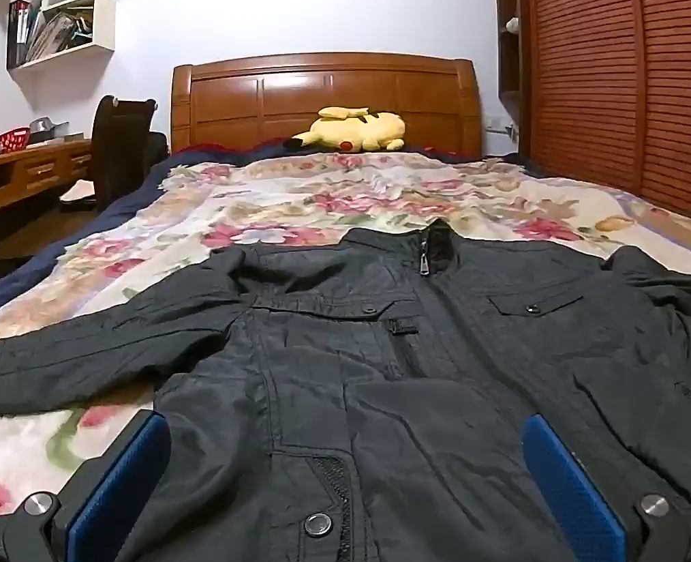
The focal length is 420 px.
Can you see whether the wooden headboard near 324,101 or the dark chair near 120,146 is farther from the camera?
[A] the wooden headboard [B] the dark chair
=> A
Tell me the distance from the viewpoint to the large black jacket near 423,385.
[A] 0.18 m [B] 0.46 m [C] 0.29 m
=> C
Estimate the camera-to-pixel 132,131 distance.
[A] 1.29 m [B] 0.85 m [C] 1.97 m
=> A
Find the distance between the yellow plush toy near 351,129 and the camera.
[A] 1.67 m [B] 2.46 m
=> A
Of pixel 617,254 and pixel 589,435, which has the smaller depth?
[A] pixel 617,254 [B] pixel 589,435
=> B
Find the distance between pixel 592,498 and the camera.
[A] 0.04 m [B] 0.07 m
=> B
